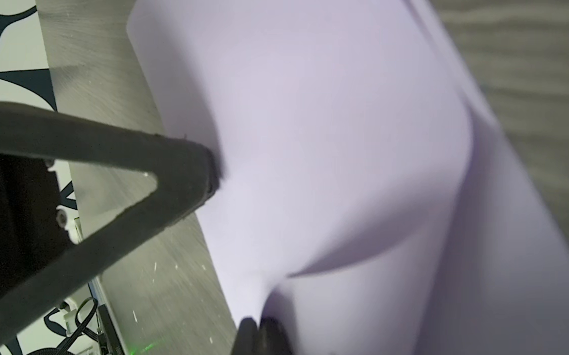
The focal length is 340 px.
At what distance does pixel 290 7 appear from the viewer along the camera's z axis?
0.061 meters

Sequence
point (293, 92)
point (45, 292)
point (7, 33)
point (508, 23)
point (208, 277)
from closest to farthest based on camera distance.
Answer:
point (508, 23) → point (293, 92) → point (45, 292) → point (208, 277) → point (7, 33)

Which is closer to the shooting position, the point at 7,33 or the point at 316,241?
the point at 316,241

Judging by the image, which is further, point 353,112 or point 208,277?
point 208,277

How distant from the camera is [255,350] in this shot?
83mm

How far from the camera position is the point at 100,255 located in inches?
3.60

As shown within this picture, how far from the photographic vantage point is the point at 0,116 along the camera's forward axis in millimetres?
79

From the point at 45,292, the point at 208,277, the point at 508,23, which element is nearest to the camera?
the point at 508,23

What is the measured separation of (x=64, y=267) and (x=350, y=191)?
0.252ft

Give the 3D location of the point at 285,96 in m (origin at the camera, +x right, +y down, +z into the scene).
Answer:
(0.000, -0.016, 0.070)

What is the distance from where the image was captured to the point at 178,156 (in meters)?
0.094

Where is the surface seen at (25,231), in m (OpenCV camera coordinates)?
(-0.081, 0.016, 0.103)

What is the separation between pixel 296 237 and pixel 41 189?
8.8cm

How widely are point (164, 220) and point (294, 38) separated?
0.060 meters

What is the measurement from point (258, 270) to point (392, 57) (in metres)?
0.068

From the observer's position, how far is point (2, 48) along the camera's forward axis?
0.462 m

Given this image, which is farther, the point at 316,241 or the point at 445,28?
the point at 316,241

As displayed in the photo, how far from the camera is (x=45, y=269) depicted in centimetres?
8.7

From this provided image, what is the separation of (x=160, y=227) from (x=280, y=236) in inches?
1.40

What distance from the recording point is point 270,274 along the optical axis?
0.305 feet

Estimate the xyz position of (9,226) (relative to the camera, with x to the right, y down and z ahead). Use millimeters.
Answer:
(-81, 13, 97)

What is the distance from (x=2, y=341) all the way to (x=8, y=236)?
0.088 feet

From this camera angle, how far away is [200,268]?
139 millimetres
